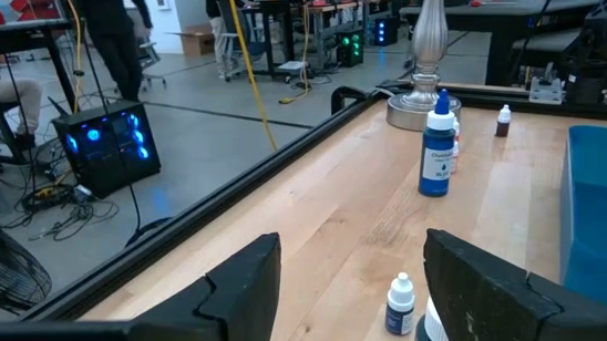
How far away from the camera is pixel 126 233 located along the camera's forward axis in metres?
1.571

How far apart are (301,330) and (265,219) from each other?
0.482 feet

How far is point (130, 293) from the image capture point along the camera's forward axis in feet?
0.967

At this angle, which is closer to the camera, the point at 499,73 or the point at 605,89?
the point at 605,89

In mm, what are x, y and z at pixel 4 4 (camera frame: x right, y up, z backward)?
(-1523, 845, -1889)

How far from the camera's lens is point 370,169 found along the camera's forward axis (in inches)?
18.23

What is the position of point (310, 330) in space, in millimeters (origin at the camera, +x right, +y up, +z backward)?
(5, -113, -249)

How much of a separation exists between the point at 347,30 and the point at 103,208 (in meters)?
2.666

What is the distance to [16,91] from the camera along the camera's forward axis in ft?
6.970

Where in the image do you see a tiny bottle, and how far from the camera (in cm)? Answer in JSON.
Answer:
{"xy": [401, 305], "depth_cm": 23.1}

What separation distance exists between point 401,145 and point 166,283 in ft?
1.206

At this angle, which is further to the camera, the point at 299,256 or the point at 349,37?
the point at 349,37

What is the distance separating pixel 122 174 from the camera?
6.338 feet

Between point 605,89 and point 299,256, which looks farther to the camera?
point 605,89

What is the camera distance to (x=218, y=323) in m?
0.058

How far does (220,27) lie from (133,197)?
6.890 ft

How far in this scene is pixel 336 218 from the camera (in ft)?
1.217

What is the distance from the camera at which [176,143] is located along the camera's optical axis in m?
2.365
